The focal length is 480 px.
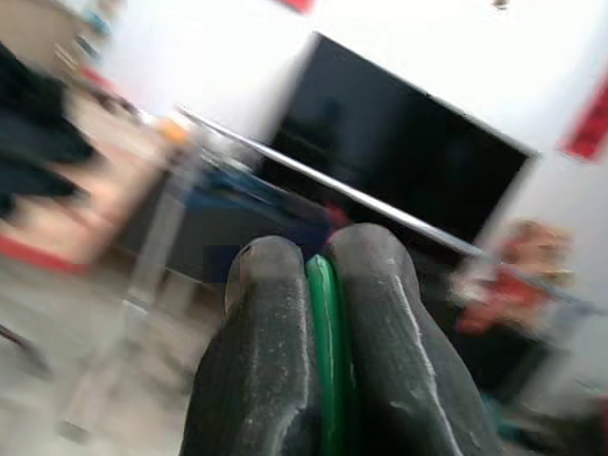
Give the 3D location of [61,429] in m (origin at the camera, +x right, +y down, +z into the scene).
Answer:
(-0.555, 0.463, 1.049)

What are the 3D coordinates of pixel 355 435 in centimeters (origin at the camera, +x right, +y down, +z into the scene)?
(0.7, 2.8, 6.4)

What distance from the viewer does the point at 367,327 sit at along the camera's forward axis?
0.07 metres

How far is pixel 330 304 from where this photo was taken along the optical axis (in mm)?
71

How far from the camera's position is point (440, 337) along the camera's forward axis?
6.7 centimetres

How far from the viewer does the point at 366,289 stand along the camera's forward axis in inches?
2.83

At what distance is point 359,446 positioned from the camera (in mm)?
64

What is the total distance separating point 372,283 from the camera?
0.239 ft

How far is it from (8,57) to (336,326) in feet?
2.42

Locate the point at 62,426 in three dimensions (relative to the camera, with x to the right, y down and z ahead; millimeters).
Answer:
(-558, 459, 1059)

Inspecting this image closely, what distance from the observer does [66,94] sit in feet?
2.33

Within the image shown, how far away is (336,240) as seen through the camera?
0.09 m

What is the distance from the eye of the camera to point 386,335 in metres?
0.06
